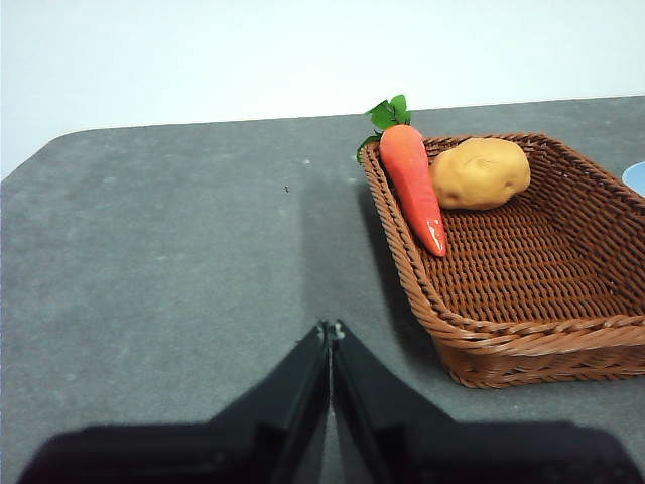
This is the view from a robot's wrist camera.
In the comparison between the spot at [116, 350] and the spot at [131, 49], the closer to the camera is the spot at [116, 350].
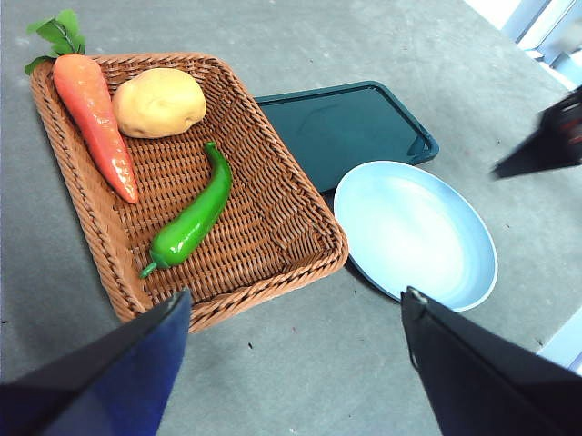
In the comparison between the carrot @ [94, 123] and the dark green tray @ [346, 126], the closer to the camera is the carrot.
